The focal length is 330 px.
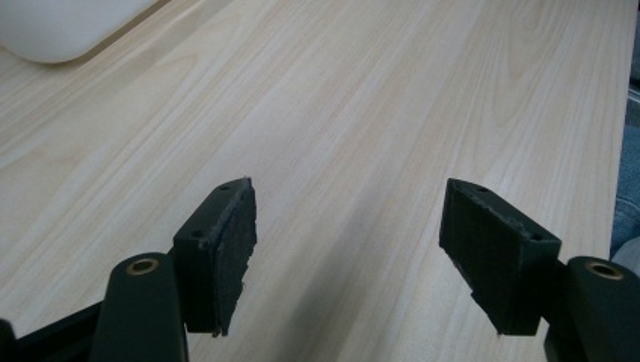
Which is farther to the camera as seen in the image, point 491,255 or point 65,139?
point 65,139

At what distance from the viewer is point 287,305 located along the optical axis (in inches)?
5.24

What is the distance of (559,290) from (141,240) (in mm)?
144

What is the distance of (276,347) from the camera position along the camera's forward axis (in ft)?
0.413

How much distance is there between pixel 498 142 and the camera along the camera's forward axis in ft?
0.589

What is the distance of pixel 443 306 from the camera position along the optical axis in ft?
0.453

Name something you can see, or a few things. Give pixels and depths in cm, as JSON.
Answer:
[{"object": "bin", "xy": [61, 29], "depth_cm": 15.9}]

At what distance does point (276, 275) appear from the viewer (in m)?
0.138

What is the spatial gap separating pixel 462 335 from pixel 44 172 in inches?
7.72

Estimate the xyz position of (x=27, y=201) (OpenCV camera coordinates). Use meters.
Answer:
(-0.127, 0.009, 0.141)

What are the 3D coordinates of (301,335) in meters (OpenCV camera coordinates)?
(-0.008, 0.061, 0.129)

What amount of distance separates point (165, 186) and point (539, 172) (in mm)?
190

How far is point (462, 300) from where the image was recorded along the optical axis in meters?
0.140

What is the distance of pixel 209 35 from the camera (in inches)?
7.62

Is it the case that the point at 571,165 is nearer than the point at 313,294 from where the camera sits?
No

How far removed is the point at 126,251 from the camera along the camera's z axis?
0.446 feet

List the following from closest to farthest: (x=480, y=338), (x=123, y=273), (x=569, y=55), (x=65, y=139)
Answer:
(x=123, y=273), (x=480, y=338), (x=65, y=139), (x=569, y=55)

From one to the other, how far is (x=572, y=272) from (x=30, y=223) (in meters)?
0.186
